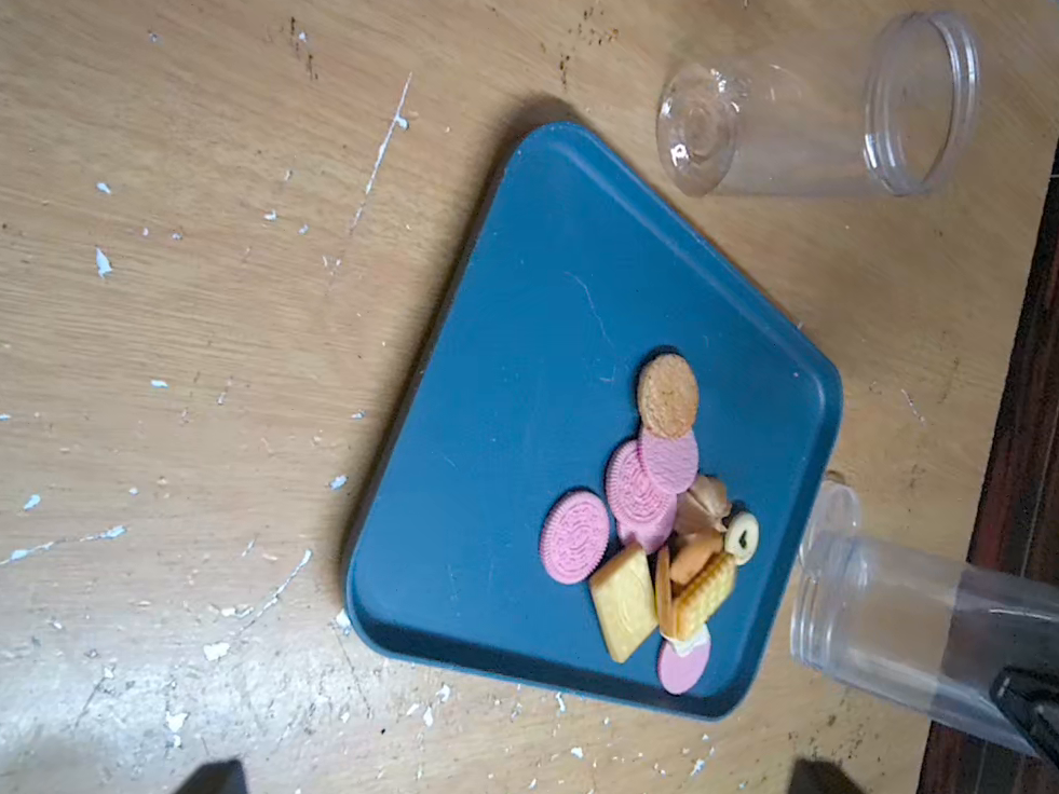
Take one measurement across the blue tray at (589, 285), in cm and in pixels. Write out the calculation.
Real size ≈ 22.7 cm
Opposite edges: (523, 682), (698, 235)
Size in the image = √((698 - 523)² + (682 - 235)²) = 480 px
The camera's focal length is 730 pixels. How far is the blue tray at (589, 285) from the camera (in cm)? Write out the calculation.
Distance = focal length × real size / size in the image = 730 × 22.7 / 480 = 34.5 cm
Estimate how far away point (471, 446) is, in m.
0.313
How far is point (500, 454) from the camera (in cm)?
32.4
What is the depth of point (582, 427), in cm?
35.2
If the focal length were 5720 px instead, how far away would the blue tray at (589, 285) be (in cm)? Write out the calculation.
Distance = focal length × real size / size in the image = 5720 × 22.7 / 480 = 270.5 cm
